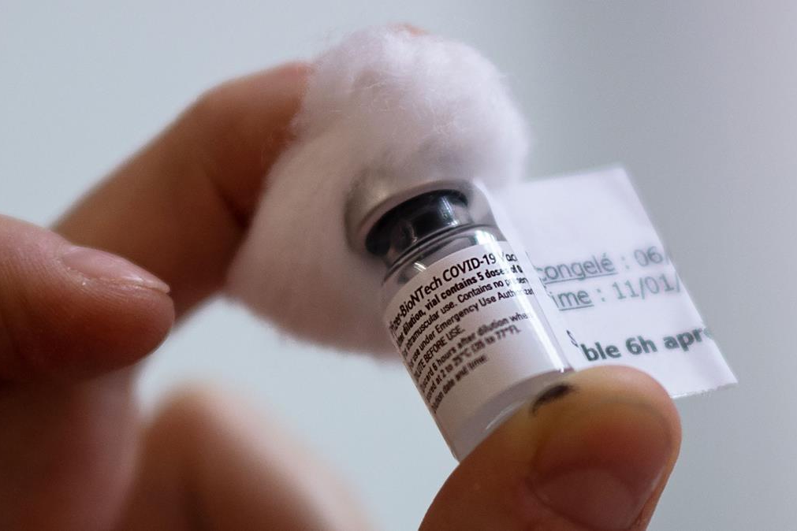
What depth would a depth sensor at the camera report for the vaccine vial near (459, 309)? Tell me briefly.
Estimated at 14.2 centimeters.
